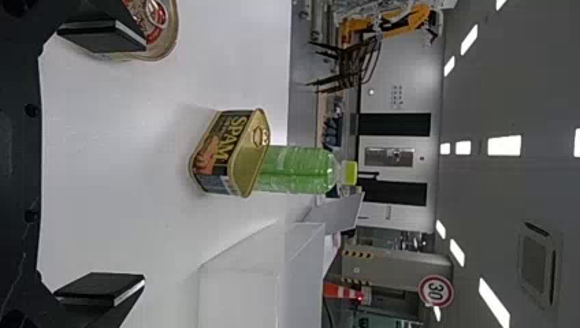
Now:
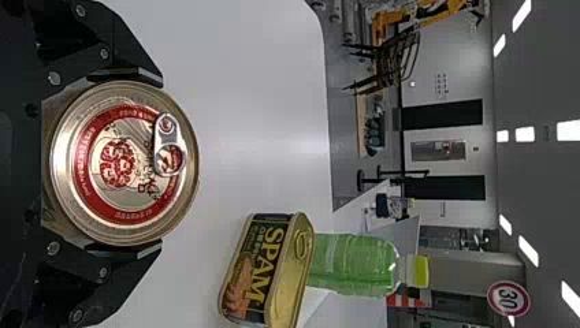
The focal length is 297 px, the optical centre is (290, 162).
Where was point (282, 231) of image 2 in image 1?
[245, 118]
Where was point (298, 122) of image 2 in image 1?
[264, 60]
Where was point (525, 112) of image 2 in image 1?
[466, 128]
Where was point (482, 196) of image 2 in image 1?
[423, 202]
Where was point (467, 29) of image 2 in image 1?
[422, 45]
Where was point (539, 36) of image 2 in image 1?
[481, 61]
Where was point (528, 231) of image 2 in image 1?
[459, 234]
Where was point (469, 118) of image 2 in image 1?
[419, 129]
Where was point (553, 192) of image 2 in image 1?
[480, 200]
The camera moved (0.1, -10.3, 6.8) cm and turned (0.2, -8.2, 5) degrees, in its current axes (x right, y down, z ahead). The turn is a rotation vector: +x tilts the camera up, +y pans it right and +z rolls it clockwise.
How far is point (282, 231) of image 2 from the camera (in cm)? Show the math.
In image 1: (245, 118)
Lens distortion: small
Without the rotation = (245, 118) rotated by (-0.2, 8.2, -5) degrees = (284, 122)
Parallax in y = 122 − 231 = -109 px
Pixels from centre = 122 − 162 = -40 px
Depth = (focal length × move down − pixels from centre × move ahead) / parallax = (297 × (-10.3) − (-40) × 6.8) / (-109) = (-3059.1 − (-272)) / (-109) = -2787.1 / (-109) = 25.6 cm
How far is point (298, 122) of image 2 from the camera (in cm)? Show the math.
In image 1: (264, 60)
Lens distortion: small
Without the rotation = (264, 60) rotated by (-0.2, 8.2, -5) degrees = (298, 62)
Parallax in y = 62 − 122 = -60 px
Pixels from centre = 62 − 162 = -100 px
Depth = (focal length × move down − pixels from centre × move ahead) / parallax = (297 × (-10.3) − (-100) × 6.8) / (-60) = (-3059.1 − (-680)) / (-60) = -2379.1 / (-60) = 39.7 cm
